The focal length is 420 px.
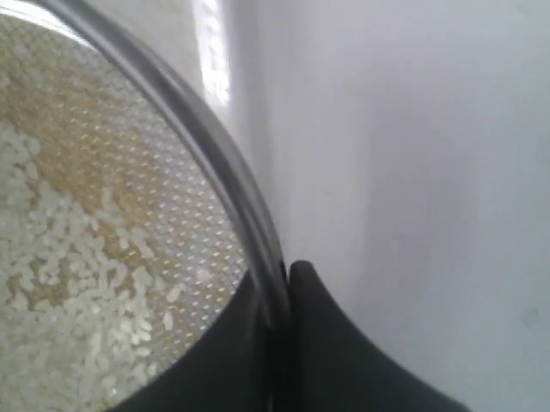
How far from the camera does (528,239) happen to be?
0.16 metres

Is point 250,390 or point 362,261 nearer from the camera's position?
point 250,390

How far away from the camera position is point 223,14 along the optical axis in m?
0.17

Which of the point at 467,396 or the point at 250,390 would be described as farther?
the point at 467,396

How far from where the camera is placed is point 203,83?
0.17m

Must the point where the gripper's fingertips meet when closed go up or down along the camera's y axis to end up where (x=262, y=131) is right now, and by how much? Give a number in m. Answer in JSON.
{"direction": "up", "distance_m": 0.055}

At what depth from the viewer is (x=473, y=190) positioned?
0.541ft

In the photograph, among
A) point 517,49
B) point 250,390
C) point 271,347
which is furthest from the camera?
point 517,49

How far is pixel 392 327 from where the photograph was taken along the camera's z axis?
177 millimetres

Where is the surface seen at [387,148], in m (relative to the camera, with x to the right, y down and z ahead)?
(0.044, -0.016, 0.167)

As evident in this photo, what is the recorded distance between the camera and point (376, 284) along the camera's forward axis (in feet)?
0.57

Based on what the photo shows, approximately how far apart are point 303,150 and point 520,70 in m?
0.08

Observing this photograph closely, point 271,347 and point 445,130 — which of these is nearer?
point 271,347

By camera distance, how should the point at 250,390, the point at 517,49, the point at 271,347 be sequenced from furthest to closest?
the point at 517,49, the point at 271,347, the point at 250,390

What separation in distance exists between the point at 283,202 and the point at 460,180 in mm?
70

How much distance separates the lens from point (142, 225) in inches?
6.08

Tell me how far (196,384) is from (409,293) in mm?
129

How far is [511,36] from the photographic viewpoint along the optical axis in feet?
0.51

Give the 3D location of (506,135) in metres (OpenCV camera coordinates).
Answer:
(0.087, -0.020, 0.161)

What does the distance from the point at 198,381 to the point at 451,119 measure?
137 mm

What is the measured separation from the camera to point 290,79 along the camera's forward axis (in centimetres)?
16.9

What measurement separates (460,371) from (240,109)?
0.457 ft

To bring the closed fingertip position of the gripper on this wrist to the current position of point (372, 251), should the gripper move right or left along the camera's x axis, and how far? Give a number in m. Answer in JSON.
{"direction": "right", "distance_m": 0.041}

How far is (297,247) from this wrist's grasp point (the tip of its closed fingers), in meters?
0.06

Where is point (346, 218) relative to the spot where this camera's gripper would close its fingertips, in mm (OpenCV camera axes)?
(30, -20, 53)

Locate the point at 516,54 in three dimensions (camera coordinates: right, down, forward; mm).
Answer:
(88, -49, 157)
